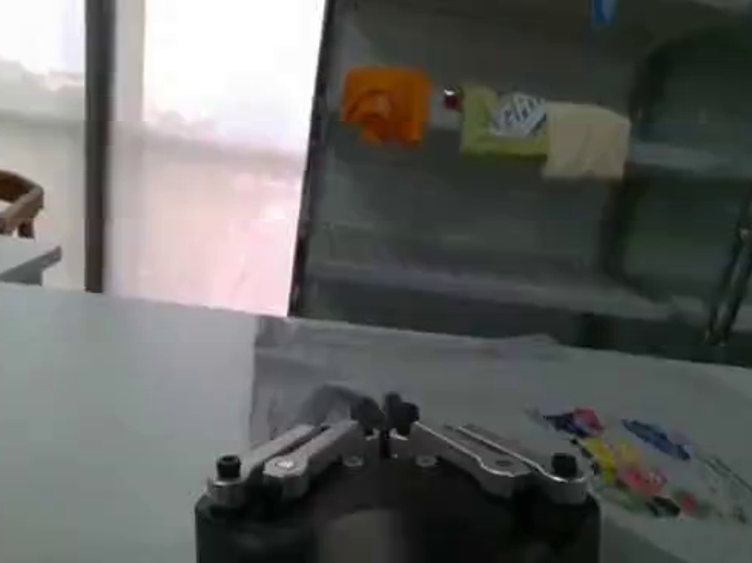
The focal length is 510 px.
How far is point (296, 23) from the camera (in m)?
1.529
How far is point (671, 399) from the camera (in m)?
0.550
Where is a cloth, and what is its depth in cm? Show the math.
Pixel: (387, 91)
Endpoints: (343, 103), (429, 107)
Apparent span = √((429 − 343)² + (107 − 103)²) = 86 px
Actual span ≈ 18.1 cm
Distance = focal length × actual span ÷ apparent span = 510 × 18.1 ÷ 86 = 107.3 cm
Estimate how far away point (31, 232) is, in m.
1.369
